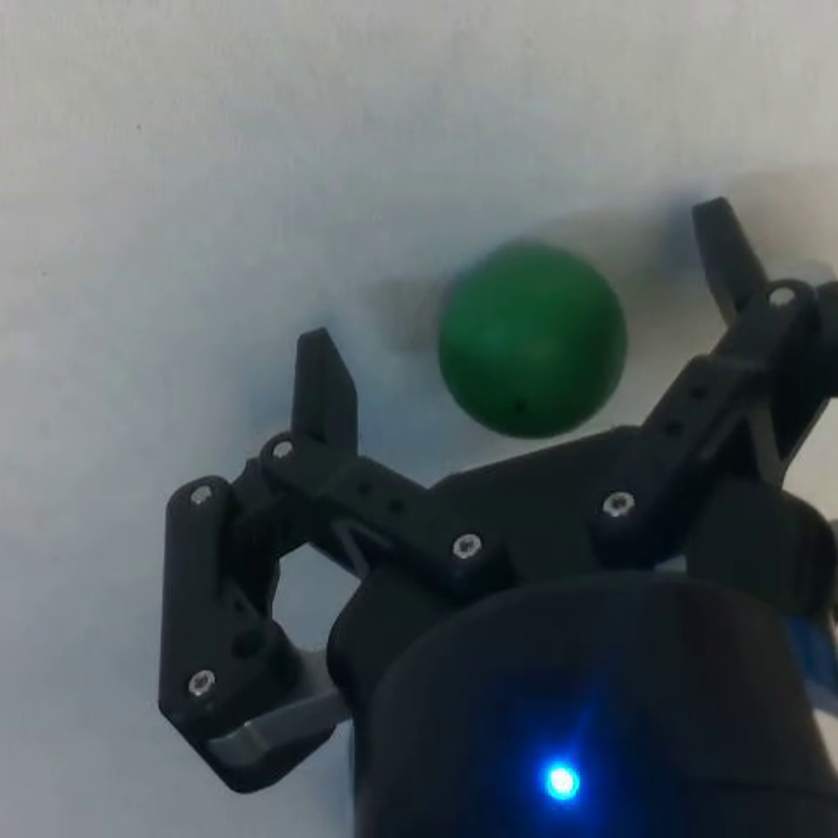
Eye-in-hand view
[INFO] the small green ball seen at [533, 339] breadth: 4 centimeters
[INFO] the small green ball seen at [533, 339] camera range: 22 centimeters
